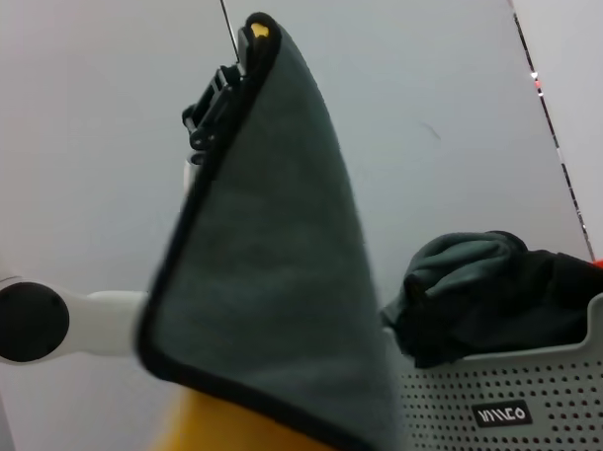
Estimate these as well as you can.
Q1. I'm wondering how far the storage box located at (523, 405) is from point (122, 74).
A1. About 624 mm, straight-line.

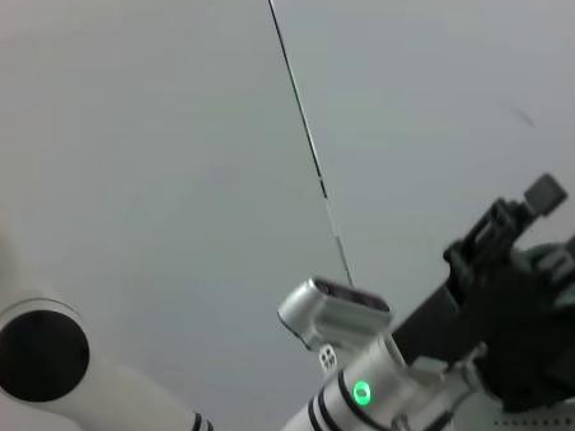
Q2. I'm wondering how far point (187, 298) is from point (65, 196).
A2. About 168 mm, straight-line.

